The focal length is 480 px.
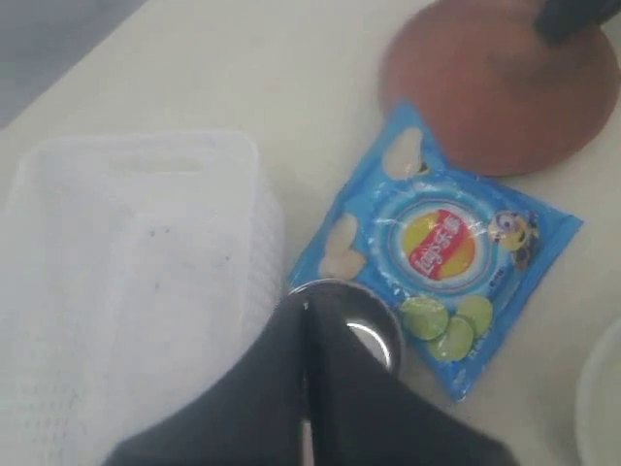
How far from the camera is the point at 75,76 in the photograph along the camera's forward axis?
431 mm

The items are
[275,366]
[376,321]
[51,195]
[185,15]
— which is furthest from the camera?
[185,15]

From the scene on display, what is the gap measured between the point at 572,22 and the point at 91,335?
38.2 cm

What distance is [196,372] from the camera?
30.4cm

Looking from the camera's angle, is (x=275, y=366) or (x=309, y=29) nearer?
(x=275, y=366)

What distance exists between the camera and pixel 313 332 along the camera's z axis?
3.73 inches

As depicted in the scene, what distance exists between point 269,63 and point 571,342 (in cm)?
28.9

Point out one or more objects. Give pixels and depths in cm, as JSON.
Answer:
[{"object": "steel cup", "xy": [383, 324], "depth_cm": 24.8}, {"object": "white basket", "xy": [126, 272], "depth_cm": 34.3}, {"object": "blue chip bag", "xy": [438, 251], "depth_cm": 26.2}]

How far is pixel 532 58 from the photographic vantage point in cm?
33.6

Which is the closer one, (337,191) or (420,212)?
(420,212)

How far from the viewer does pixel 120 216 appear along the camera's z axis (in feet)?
1.135

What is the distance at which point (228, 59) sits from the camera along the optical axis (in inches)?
15.78

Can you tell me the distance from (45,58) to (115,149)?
0.231m

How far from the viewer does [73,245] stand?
1.026ft

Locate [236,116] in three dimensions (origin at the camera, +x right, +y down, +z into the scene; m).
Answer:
(-0.057, -0.075, 0.377)

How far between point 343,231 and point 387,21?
0.196 m

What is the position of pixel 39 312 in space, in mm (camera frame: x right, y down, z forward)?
(-159, 59, 285)

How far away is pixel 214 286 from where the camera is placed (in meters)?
0.325
